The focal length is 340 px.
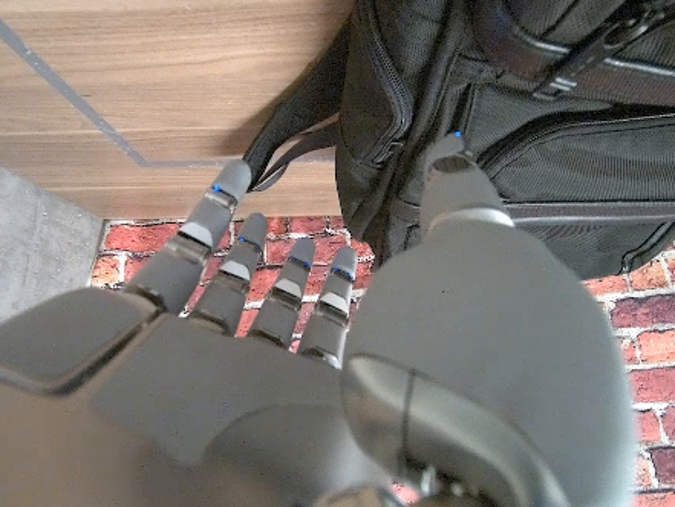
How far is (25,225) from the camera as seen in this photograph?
532 mm

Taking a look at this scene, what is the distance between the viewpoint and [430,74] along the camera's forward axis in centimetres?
19.7

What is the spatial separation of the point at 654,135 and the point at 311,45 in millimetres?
258

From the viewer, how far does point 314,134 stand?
15.75 inches

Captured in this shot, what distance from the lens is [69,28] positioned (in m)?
0.27

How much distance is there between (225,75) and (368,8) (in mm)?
194

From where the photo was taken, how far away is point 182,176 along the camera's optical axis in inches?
21.50

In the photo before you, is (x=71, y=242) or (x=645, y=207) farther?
(x=71, y=242)

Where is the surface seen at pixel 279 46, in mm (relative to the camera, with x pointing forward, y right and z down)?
(311, -55, -175)

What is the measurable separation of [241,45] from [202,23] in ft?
0.12

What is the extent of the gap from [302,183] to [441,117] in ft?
1.33

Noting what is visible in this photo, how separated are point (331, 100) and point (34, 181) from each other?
53.7cm

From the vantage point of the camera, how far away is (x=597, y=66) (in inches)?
5.85

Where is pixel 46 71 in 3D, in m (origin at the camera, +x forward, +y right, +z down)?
(0.314, -0.289, -0.167)

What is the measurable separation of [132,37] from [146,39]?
0.038 ft

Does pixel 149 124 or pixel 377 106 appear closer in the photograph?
pixel 377 106

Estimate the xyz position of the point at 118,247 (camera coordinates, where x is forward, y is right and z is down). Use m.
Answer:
(0.731, -0.500, -0.012)

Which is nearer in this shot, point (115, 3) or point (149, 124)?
point (115, 3)

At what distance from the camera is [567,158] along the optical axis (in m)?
0.24

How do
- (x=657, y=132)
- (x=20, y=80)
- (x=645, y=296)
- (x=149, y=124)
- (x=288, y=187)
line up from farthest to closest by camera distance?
(x=645, y=296) > (x=288, y=187) > (x=149, y=124) > (x=20, y=80) > (x=657, y=132)

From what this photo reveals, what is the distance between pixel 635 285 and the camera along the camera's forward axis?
792 mm

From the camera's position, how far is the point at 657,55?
0.15 metres

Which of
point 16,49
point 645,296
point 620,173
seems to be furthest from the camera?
point 645,296
